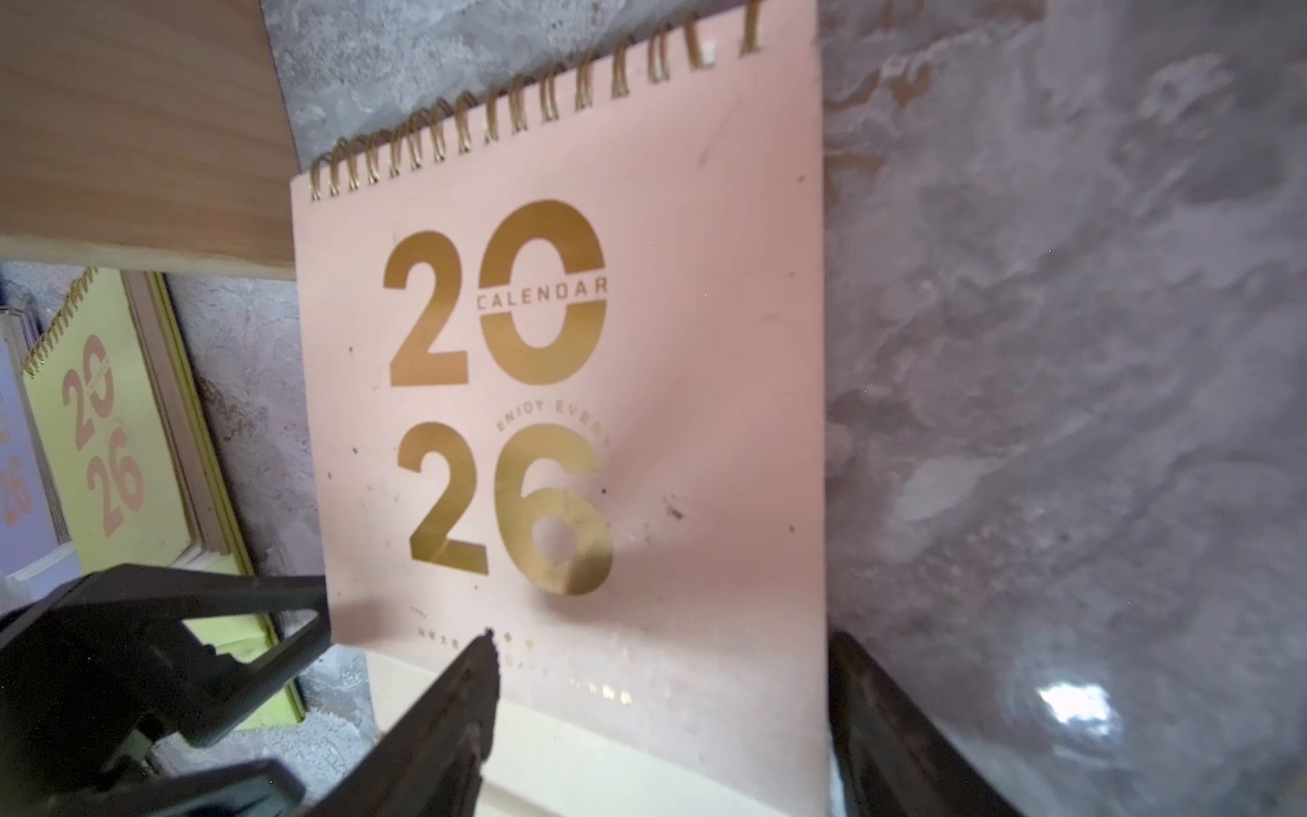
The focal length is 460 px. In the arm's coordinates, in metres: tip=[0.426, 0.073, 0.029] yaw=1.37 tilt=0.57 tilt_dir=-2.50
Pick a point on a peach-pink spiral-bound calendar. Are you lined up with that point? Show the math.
Peach-pink spiral-bound calendar: pixel (560, 248)
Spot straight below the gripper: (656, 662)
Error right in the image ≈ -0.022 m
Error up in the image ≈ 0.080 m
Image right, in the arm's axes = (cos(yaw), sin(yaw)) = (cos(1.37), sin(1.37)) = (0.199, 0.980)
Image up, in the arm's axes = (-sin(yaw), cos(yaw)) = (-0.980, 0.199)
Move = error right · image right + error up · image up = -0.022 · (0.199, 0.980) + 0.080 · (-0.980, 0.199) = (-0.083, -0.006) m
New position = tip + move = (0.426, 0.073) + (-0.083, -0.006) = (0.343, 0.067) m
Length of the move = √((-0.083)² + (-0.006)²) = 0.083 m
Lined up (within 0.02 m)? 0.083 ≥ 0.02, so no
